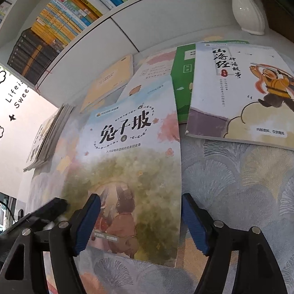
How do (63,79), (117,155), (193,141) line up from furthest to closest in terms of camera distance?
(63,79) > (117,155) > (193,141)

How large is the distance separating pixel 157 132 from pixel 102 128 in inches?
4.34

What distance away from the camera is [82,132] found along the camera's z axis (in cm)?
26.2

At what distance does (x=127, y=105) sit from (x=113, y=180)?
12.3 centimetres

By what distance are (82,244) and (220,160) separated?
12.6 centimetres

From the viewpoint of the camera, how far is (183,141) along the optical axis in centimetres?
14.2

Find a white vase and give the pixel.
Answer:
(248, 15)

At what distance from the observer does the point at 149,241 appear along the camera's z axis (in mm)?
104

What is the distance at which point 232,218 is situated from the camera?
8.4 cm

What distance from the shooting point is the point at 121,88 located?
28.1 centimetres

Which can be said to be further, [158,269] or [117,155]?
[117,155]

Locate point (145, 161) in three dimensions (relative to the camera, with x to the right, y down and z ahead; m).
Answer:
(-0.002, 0.016, 0.147)

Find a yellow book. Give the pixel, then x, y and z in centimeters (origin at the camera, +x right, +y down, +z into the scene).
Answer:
(110, 79), at (-9.6, -18.6, 33.9)

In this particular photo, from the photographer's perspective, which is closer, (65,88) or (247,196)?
(247,196)

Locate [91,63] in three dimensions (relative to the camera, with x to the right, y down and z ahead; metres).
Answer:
(-0.202, -0.318, 0.426)

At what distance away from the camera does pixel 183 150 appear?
138 mm

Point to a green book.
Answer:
(182, 83)

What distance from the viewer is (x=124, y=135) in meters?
0.183

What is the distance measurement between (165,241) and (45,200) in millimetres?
282

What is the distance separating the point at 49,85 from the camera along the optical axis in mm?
470
